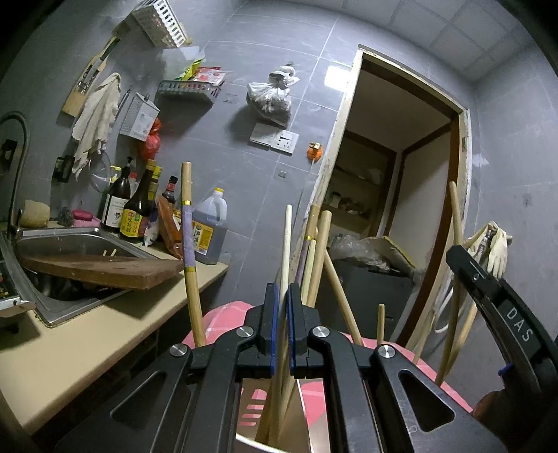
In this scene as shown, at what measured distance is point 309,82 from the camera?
28.79 inches

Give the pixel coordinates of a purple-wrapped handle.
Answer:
[187, 240]

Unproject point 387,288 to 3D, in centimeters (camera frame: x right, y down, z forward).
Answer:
(64.4, 31.7, 115.0)

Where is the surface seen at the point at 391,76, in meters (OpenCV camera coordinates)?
(0.610, -0.874, 0.817)

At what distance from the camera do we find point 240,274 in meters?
0.765

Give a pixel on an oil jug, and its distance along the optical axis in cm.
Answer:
(209, 230), 65.6 cm

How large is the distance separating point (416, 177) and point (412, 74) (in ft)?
3.196

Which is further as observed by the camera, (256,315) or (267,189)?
(267,189)

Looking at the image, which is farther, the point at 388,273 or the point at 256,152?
the point at 388,273

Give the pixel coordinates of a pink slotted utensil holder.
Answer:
[253, 401]

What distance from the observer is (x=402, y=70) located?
0.729m

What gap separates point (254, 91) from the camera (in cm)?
63.7

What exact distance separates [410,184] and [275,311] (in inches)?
77.04

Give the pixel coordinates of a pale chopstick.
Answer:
(286, 243)

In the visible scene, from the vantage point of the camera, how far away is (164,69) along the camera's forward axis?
0.581m

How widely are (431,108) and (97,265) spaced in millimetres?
1923

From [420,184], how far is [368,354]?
181.2cm

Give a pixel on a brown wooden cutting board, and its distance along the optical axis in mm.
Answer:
(105, 269), 241 mm

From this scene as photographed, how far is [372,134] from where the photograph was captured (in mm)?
1886

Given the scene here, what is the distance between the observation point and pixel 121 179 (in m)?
0.554

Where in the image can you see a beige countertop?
(87, 335)

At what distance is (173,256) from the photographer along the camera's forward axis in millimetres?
601

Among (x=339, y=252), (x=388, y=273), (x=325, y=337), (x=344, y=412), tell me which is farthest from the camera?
(x=339, y=252)
